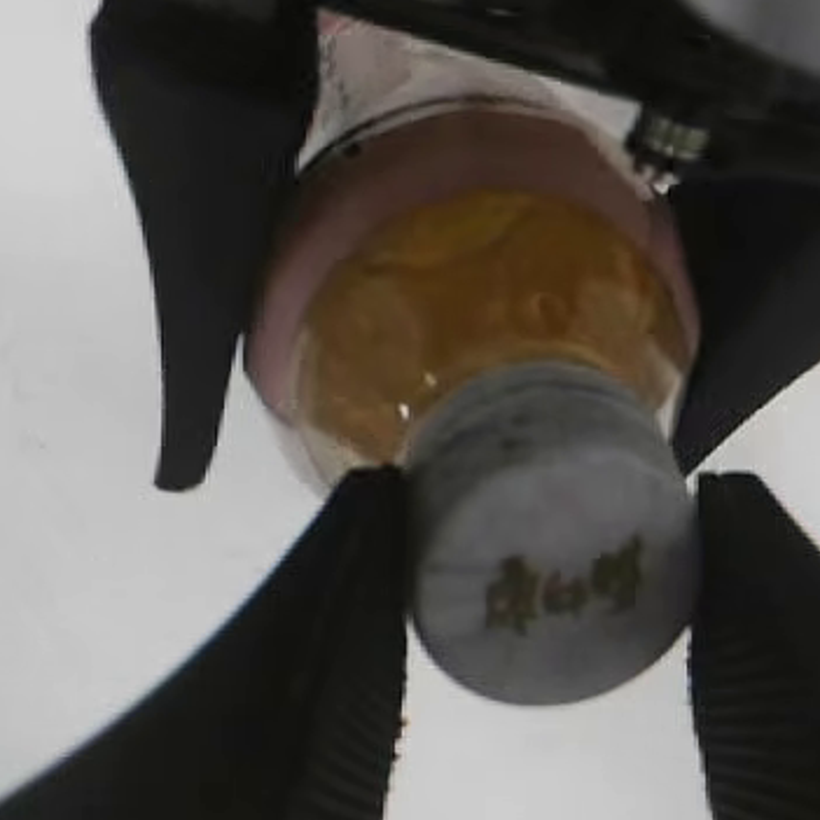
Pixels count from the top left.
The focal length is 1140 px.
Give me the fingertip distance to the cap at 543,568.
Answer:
From the fingertips, the distance to the cap at 543,568 comes to 1.0 inches.
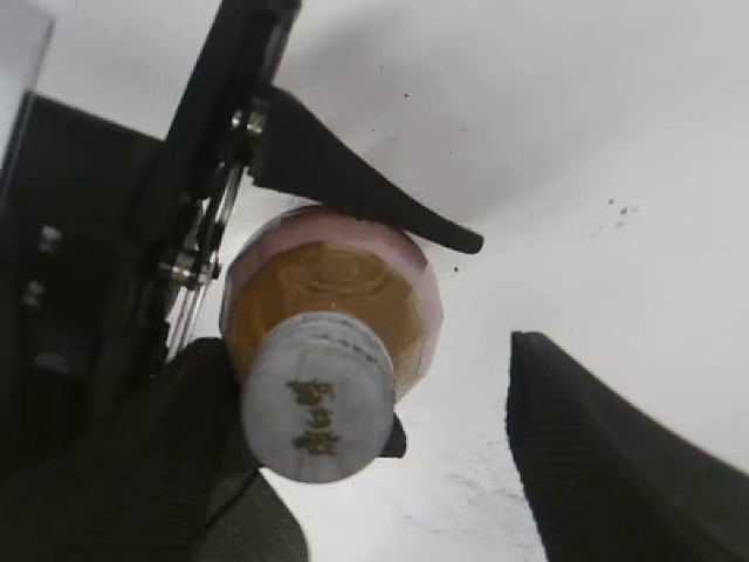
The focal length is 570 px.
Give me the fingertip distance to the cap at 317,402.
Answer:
From the fingertips, the distance to the cap at 317,402 comes to 1.1 inches.
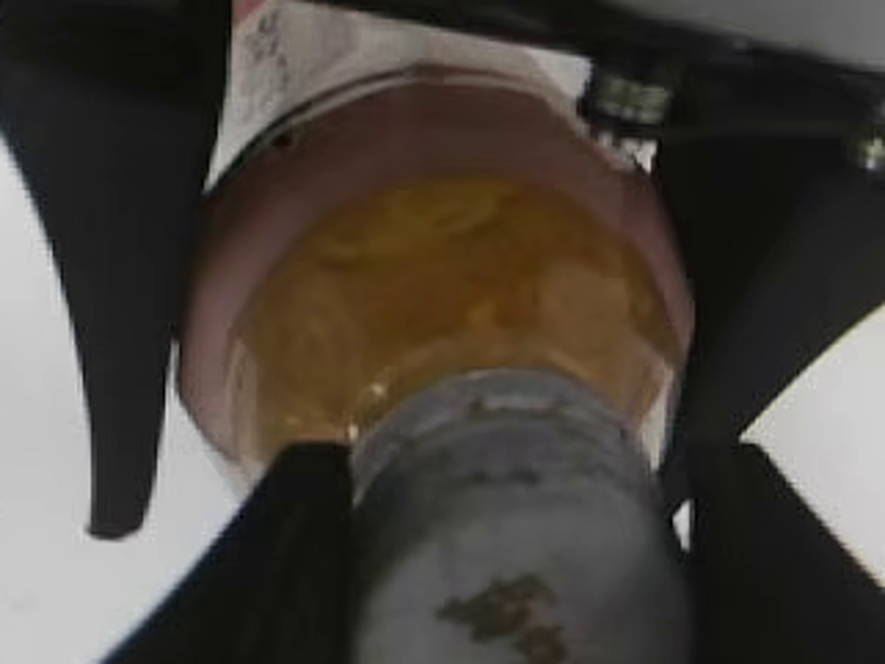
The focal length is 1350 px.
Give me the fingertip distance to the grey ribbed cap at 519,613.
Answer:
From the fingertips, the distance to the grey ribbed cap at 519,613 comes to 0.9 inches.
